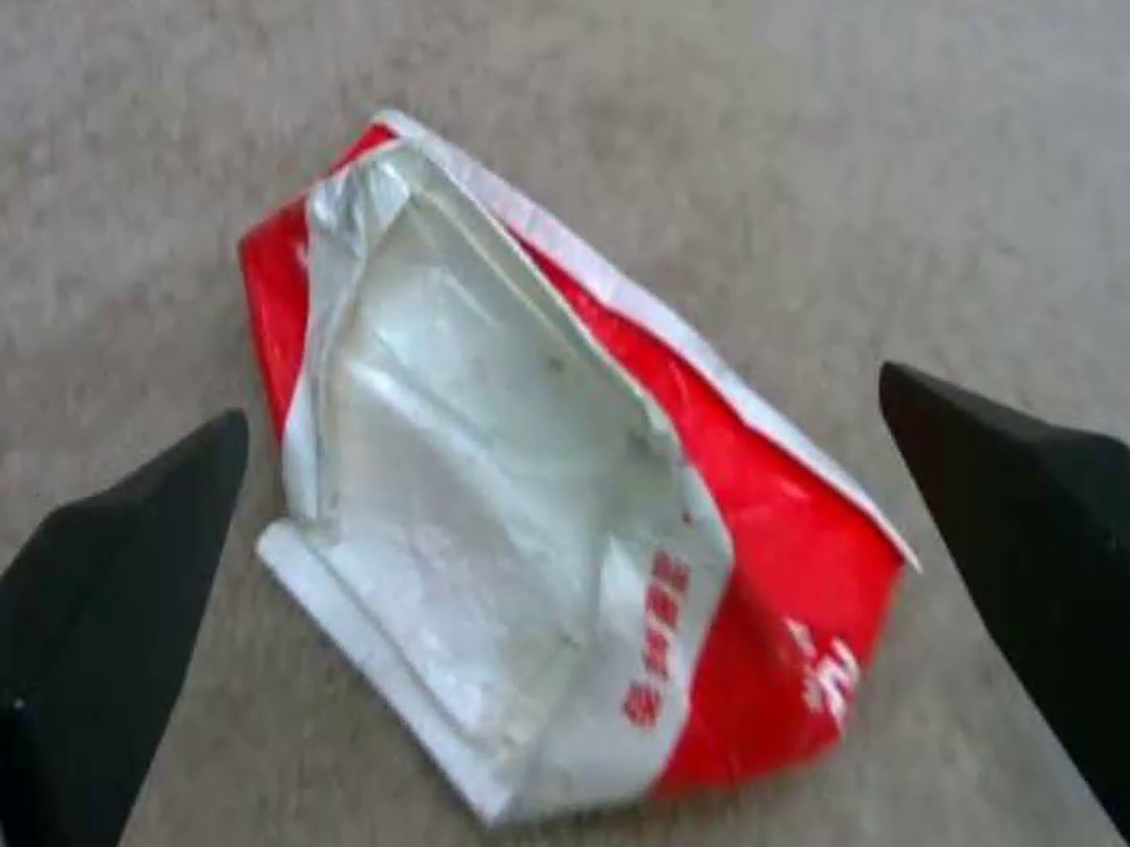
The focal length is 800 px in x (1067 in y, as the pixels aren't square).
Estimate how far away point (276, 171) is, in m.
0.22
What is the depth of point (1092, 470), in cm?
9.1
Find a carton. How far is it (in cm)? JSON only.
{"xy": [569, 505], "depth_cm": 16.2}
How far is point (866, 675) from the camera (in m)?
0.19
